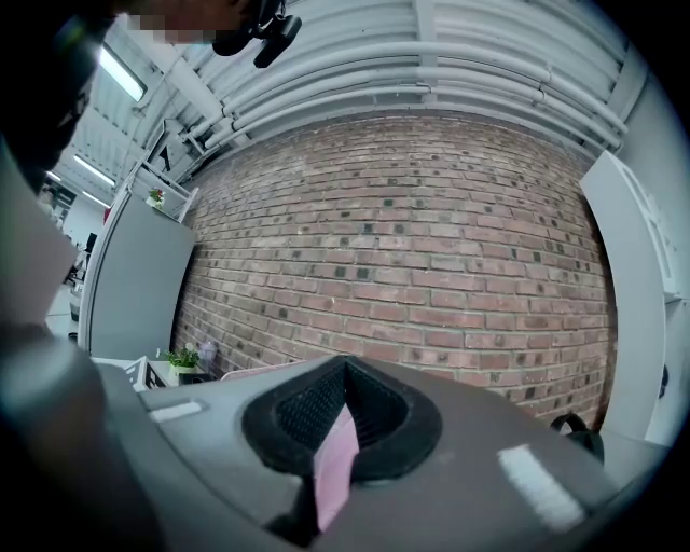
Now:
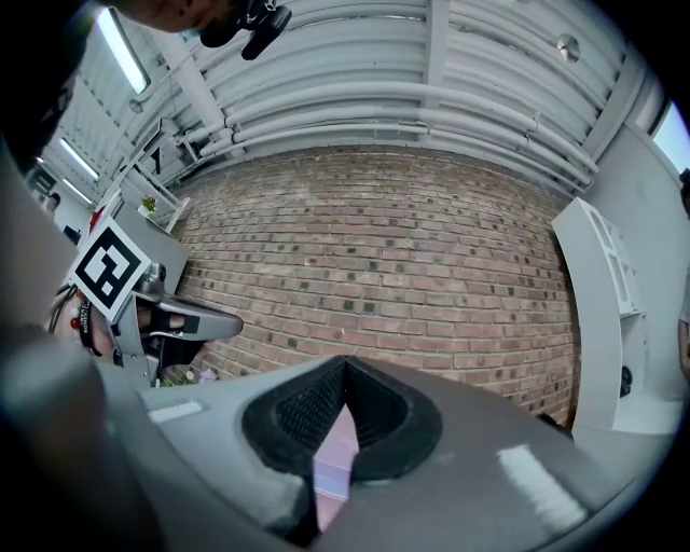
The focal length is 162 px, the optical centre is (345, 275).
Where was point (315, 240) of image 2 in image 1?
[308, 209]
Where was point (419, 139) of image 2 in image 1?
[423, 101]
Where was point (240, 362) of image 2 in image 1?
[237, 335]
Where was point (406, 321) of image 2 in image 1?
[406, 289]
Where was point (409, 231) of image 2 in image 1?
[410, 189]
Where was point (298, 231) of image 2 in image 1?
[292, 202]
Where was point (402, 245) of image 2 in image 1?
[402, 204]
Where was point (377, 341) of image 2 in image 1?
[371, 311]
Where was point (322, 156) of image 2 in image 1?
[321, 129]
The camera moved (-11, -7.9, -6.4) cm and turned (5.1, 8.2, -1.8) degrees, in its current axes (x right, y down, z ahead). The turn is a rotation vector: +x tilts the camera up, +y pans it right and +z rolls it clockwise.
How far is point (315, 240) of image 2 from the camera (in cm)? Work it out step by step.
Match in image 1: (308, 209)
Lens distortion: small
Corrected for the turn = (308, 209) rotated by (-5.1, -8.2, 1.8) degrees = (286, 221)
Parallax in x = 286 - 315 = -29 px
Pixels from centre = 286 - 345 = -59 px
Depth = (focal length * move right - pixels from centre * move ahead) / parallax = (162 * (-11) - (-59) * (-6.4)) / (-29) = (-1782 - 377.6) / (-29) = -2159.6 / (-29) = 74.5 cm
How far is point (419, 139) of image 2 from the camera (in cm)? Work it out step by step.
Match in image 1: (423, 101)
Lens distortion: too large to triangulate
Depth by eye ~ 100.4 cm
